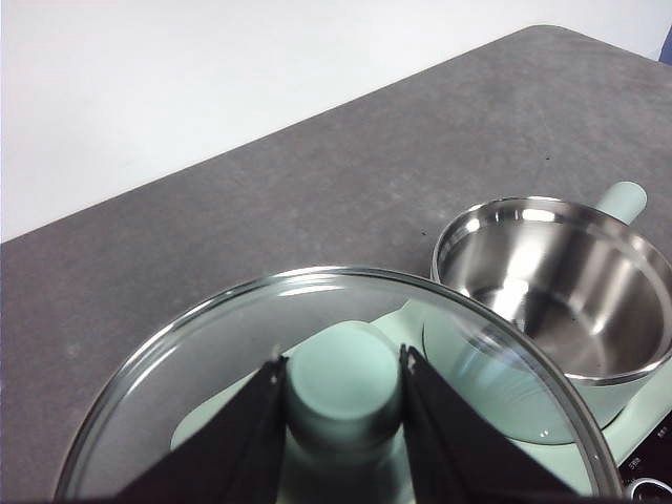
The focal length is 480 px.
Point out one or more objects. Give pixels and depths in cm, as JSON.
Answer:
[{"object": "lid", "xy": [336, 390], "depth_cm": 10.4}, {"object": "small steamer", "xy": [551, 305], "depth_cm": 38.5}]

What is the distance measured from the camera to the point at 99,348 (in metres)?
0.453

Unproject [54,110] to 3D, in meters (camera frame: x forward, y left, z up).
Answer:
(0.507, 0.306, 0.150)

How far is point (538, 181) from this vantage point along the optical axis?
1.967ft

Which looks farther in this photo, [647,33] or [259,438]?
[647,33]

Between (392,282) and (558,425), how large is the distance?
7.3cm

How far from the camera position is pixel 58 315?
1.574 ft

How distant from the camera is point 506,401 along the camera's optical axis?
172 mm

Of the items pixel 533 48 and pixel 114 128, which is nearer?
pixel 114 128

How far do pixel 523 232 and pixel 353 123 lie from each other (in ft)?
1.289

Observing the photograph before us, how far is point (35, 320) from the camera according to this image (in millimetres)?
477

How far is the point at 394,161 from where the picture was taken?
63.5 cm

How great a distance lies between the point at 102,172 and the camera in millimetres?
579

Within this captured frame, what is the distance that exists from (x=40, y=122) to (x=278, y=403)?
531 mm

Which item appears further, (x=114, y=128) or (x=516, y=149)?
(x=516, y=149)

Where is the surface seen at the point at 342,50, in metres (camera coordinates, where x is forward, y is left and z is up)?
(0.684, 0.001, 0.288)

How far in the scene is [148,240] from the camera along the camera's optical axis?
21.69 inches

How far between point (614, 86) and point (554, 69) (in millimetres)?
95
